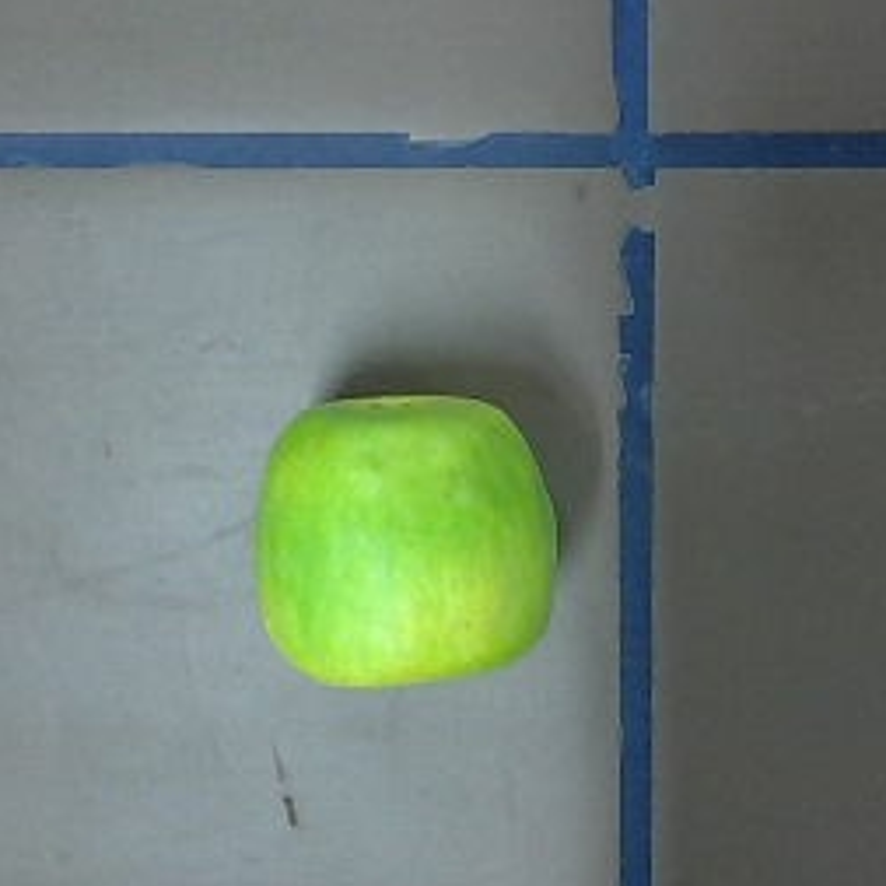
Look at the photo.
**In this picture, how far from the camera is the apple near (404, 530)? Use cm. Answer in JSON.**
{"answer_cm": 40.2}

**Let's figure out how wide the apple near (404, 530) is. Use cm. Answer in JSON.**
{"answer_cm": 7.6}

